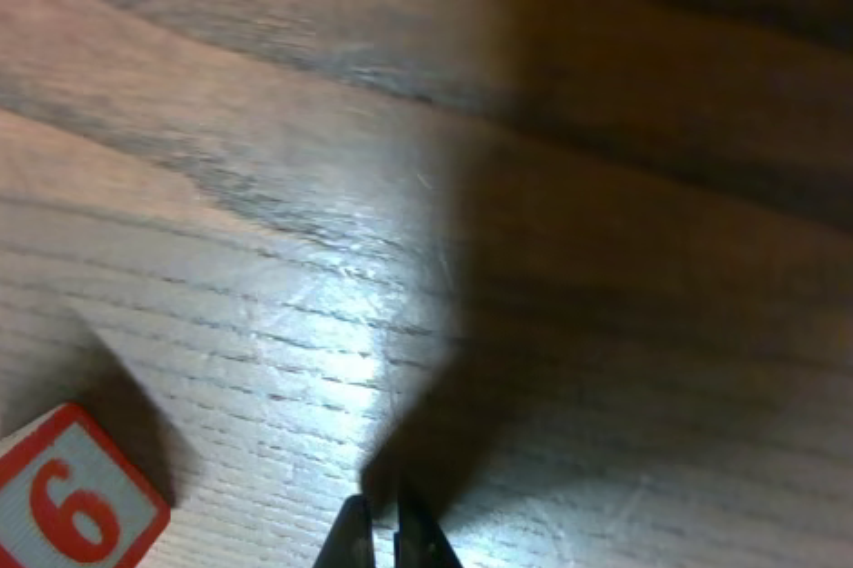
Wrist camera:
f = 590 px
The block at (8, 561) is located 5.4 cm from the end effector's fingertips.
